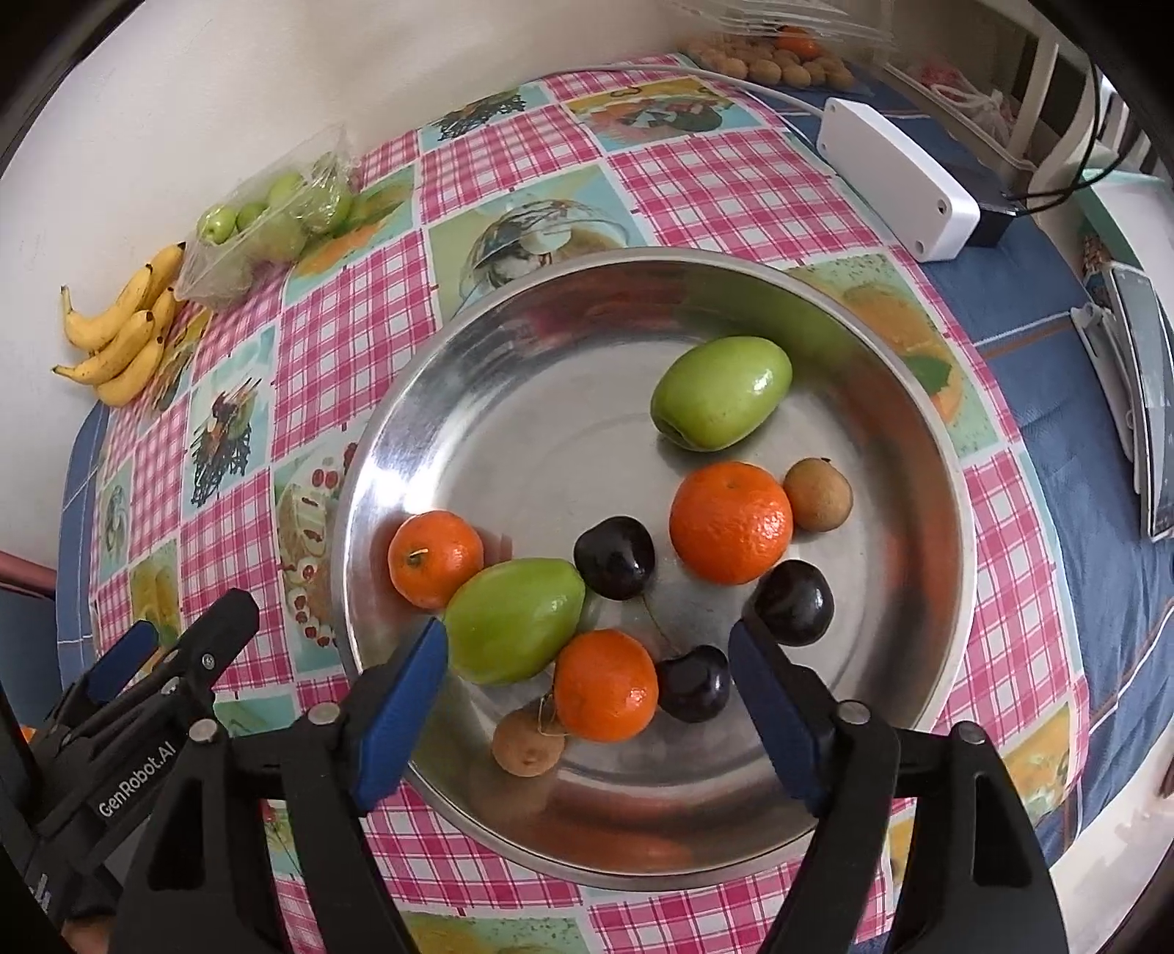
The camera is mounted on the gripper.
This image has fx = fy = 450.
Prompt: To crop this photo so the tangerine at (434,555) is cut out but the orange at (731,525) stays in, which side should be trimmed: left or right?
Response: left

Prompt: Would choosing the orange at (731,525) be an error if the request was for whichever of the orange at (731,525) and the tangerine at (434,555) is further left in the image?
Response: yes

